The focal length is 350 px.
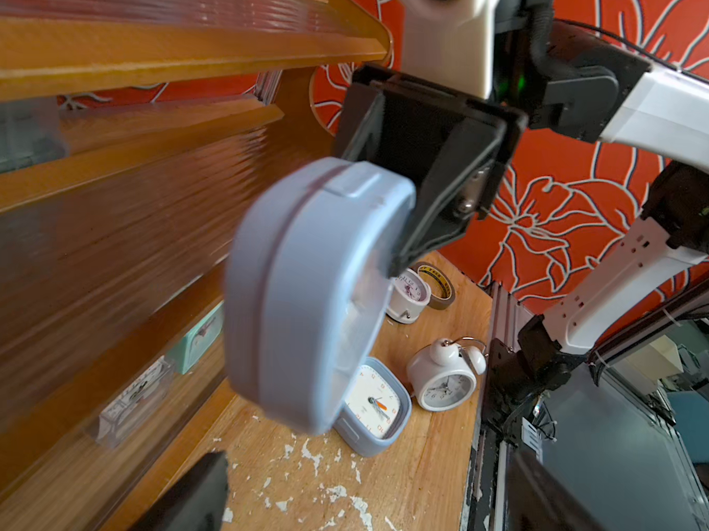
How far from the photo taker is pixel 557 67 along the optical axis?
22.7 cm

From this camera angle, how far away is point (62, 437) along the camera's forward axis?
158mm

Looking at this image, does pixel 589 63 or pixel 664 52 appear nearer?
pixel 589 63

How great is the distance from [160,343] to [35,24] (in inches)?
5.76

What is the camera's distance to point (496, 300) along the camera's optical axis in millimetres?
804

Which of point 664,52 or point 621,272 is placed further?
point 664,52

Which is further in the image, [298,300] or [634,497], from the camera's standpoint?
[634,497]

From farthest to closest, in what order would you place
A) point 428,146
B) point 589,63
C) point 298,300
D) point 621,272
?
point 621,272 > point 589,63 > point 428,146 > point 298,300

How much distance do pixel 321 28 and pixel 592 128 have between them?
0.245 metres

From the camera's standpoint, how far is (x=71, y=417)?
0.536 ft

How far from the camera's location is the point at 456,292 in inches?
28.89

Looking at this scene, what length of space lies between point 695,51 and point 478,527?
75.5 cm

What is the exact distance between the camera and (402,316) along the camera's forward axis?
0.564m

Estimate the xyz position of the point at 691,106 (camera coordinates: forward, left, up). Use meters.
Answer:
(0.253, -0.249, 0.110)

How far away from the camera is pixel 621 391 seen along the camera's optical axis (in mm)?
830

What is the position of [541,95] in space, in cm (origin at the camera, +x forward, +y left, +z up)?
(23.0, -12.4, 10.5)

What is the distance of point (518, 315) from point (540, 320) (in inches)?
11.39

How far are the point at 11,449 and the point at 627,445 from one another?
0.916m

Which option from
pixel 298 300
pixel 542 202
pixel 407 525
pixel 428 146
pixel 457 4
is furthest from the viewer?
pixel 542 202

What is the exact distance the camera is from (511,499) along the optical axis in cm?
8.3

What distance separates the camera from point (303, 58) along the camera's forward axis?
239 millimetres

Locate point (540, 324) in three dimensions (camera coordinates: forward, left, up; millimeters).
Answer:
(538, -291, -87)
